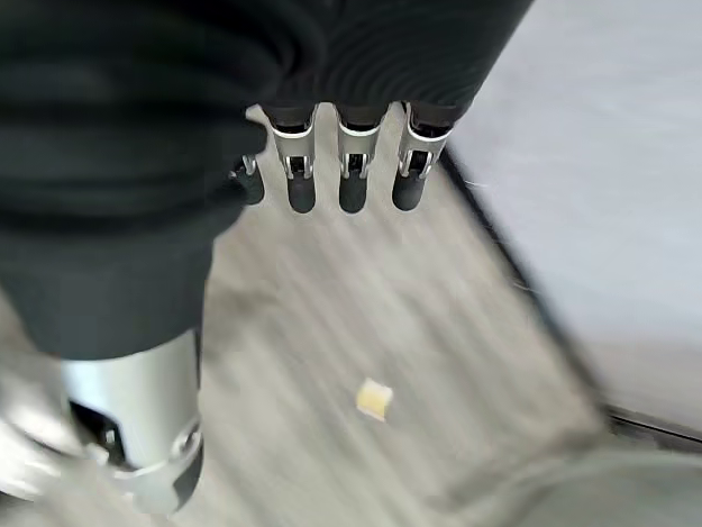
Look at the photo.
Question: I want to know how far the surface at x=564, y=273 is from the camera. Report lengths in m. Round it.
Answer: It's 0.68 m away.

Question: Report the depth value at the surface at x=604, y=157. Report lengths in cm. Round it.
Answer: The camera is 52 cm from the surface at x=604, y=157.

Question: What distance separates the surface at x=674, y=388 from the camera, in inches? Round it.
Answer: The depth is 24 in.

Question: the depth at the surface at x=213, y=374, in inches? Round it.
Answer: 22 in from the camera.

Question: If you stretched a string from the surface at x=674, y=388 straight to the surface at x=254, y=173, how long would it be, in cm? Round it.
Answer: I'd say 80 cm.

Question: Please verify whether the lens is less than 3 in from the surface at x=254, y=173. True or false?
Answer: false

